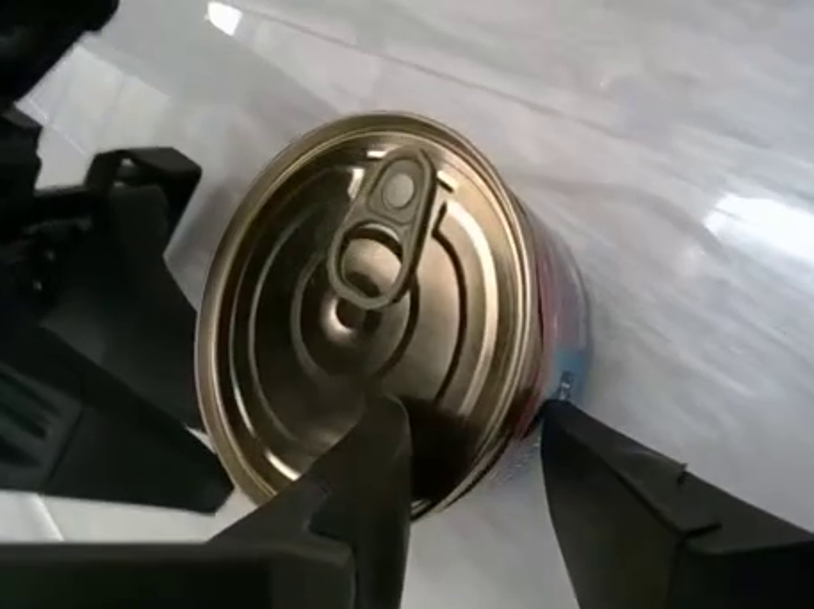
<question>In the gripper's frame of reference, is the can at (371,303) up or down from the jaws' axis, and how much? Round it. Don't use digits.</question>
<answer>Two centimetres up</answer>
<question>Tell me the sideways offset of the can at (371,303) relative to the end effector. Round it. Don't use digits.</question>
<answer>Two centimetres to the left</answer>
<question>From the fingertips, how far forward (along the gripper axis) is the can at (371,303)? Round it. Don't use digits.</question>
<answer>One centimetre</answer>
